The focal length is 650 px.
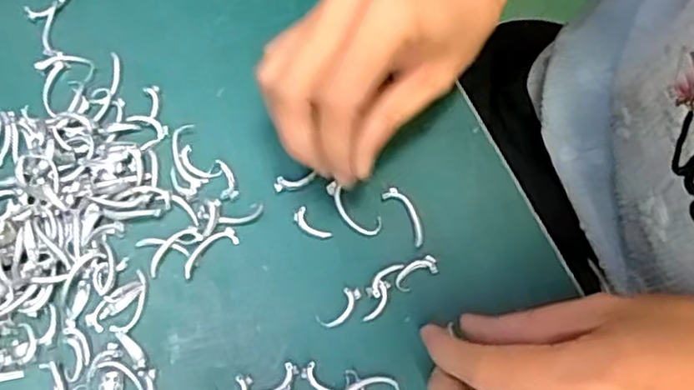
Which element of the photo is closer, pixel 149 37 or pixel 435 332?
pixel 435 332

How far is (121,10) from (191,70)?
2.14 inches

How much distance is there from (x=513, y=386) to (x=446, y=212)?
95 mm

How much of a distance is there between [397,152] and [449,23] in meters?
0.07

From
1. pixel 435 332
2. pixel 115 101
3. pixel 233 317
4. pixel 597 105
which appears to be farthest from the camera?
pixel 597 105

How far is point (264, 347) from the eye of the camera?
0.29 meters

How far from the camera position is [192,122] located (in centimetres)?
31.7

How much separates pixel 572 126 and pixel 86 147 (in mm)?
276

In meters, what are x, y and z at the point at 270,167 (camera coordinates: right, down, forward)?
(-0.036, -0.013, 0.308)

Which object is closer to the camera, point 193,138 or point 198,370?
point 198,370

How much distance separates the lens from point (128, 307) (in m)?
0.29

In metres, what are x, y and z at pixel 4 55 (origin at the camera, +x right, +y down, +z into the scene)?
(-0.177, -0.072, 0.337)

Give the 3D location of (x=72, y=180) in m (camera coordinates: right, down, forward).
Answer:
(-0.130, -0.007, 0.308)

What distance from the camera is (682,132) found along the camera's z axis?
259 mm

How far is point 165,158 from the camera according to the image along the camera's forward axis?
31.2 centimetres

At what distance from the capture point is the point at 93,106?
323mm

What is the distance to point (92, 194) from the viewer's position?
30.7 centimetres

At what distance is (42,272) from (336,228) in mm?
134

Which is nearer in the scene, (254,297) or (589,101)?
(254,297)

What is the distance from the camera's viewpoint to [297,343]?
0.29 meters

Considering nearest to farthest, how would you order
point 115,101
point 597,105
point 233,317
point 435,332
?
point 435,332
point 233,317
point 115,101
point 597,105

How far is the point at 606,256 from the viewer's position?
36.8 cm

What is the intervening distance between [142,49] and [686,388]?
0.937 ft
